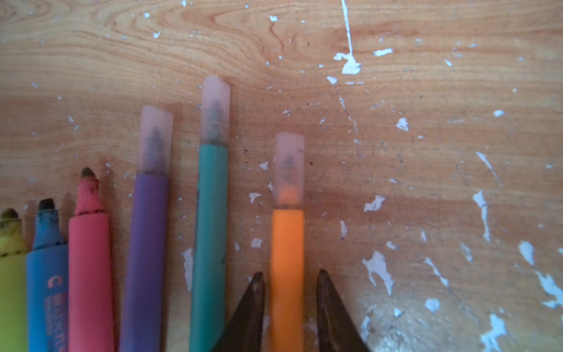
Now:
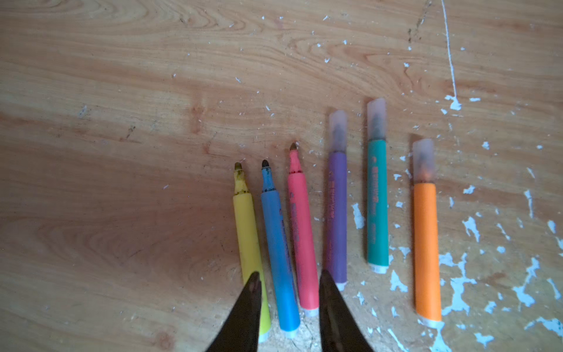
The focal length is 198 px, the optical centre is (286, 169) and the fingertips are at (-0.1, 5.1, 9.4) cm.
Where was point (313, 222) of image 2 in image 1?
[120, 287]
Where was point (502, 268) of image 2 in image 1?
[436, 340]
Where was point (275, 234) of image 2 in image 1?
[34, 319]
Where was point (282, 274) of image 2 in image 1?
out of view
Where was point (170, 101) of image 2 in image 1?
out of view
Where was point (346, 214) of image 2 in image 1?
[158, 274]
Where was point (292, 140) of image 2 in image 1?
[101, 162]
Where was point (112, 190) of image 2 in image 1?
out of view
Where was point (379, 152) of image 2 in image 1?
[202, 166]
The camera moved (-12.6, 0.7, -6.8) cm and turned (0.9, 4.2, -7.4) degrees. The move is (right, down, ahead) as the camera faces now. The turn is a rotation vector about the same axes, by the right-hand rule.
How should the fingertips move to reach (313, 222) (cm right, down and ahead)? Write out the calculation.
Same point in image 1: (120, 287)
Lens distortion: small
Without the rotation = (120, 287) rotated by (-0.9, -4.2, 7.4) degrees = (76, 275)
Parallax in x = 76 - 313 = -237 px
Pixels from centre = 76 - 286 = -210 px
Depth = (focal length * move right - pixels from centre * move ahead) / parallax = (198 * (-12.6) - (-210) * (-6.8)) / (-237) = (-2494.8 - 1428) / (-237) = -3922.8 / (-237) = 16.6 cm
Right of the camera ≈ 2.3 cm
Down from the camera ≈ 4.1 cm
Offset = (right, down, depth) - fingertips = (2.3, 4.1, 16.6) - (-0.1, 5.1, 9.4) = (2.4, -1.0, 7.2) cm
If I closed now, would that point be between the fingertips? no
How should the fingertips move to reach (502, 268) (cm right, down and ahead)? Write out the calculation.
Same point in image 1: (436, 340)
Lens distortion: small
Without the rotation = (436, 340) rotated by (-0.9, -4.2, 7.4) degrees = (394, 354)
Parallax in x = 394 - 502 = -108 px
Pixels from centre = 394 - 286 = 108 px
Depth = (focal length * move right - pixels from centre * move ahead) / parallax = (198 * (-12.6) - 108 * (-6.8)) / (-108) = (-2494.8 - (-734.4)) / (-108) = -1760.4 / (-108) = 16.3 cm
Right of the camera ≈ 17.9 cm
Down from the camera ≈ 7.7 cm
Offset = (right, down, depth) - fingertips = (17.9, 7.7, 16.3) - (-0.1, 5.1, 9.4) = (18.0, 2.6, 6.9) cm
If I closed now, would that point be between the fingertips? no
